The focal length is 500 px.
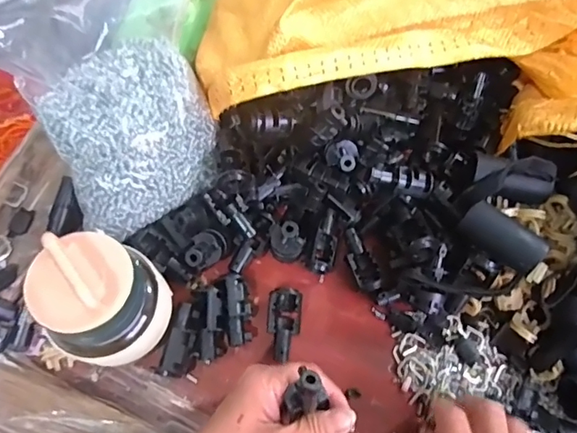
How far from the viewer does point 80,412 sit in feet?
1.173

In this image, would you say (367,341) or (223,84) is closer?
(223,84)

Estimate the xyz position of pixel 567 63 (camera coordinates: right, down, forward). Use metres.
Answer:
(0.216, -0.118, 0.376)

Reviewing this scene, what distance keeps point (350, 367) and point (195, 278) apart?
0.142 m

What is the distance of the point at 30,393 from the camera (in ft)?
1.201

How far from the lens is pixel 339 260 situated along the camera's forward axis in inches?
16.29

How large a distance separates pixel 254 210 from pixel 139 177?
9.7 cm

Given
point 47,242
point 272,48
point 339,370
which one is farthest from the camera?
point 339,370

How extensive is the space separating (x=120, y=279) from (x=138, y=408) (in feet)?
0.426

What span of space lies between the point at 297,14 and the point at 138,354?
26.5 centimetres

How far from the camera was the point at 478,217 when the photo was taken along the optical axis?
14.29 inches

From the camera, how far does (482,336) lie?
394mm

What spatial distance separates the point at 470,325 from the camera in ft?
1.309

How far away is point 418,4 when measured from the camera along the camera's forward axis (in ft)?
1.249

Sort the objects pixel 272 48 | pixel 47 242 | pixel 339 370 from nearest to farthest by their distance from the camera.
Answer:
pixel 47 242, pixel 272 48, pixel 339 370

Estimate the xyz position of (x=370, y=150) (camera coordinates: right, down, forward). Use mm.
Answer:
(68, -55, 409)

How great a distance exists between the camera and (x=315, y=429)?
298 millimetres

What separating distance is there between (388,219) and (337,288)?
0.071 metres

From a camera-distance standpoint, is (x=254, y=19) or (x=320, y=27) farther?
(x=254, y=19)

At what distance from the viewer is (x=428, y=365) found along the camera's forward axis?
0.387m

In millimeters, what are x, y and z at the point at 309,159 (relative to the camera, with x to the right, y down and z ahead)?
(18, -46, 405)

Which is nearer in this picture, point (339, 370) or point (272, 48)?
point (272, 48)

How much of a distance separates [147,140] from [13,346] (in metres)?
0.182
